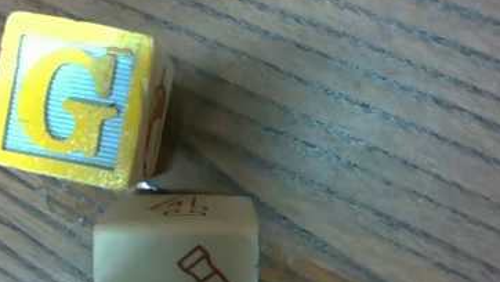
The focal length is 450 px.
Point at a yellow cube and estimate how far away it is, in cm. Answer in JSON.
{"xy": [82, 72], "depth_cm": 8.4}
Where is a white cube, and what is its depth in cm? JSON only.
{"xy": [174, 241], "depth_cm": 8.1}
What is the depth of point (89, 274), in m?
0.12
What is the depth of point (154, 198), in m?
0.10
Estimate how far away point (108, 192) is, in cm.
11.5
